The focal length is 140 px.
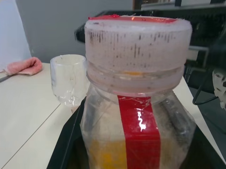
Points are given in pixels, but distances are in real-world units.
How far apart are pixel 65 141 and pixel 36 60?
677 mm

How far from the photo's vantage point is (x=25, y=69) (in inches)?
24.44

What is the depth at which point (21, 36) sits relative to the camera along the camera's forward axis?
0.742 metres

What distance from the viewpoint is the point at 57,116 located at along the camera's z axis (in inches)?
14.29

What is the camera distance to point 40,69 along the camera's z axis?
24.84 inches

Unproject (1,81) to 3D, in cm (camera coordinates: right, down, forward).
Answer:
(-44.7, -1.4, 54.5)

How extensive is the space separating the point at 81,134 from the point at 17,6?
901mm

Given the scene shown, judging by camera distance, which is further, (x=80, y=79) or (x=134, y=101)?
(x=80, y=79)

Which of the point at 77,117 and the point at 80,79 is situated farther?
the point at 80,79

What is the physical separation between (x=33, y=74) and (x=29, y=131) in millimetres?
362

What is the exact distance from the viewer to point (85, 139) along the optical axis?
0.060 m

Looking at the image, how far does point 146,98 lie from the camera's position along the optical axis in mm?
59

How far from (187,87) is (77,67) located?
14.71 inches

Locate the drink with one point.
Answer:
(105, 155)

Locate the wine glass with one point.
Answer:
(69, 84)

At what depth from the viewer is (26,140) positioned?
299mm

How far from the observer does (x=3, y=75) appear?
0.587 metres

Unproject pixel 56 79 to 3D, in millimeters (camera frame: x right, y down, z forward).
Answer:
(-96, -9, 230)

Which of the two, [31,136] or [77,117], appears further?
[31,136]

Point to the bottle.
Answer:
(137, 115)
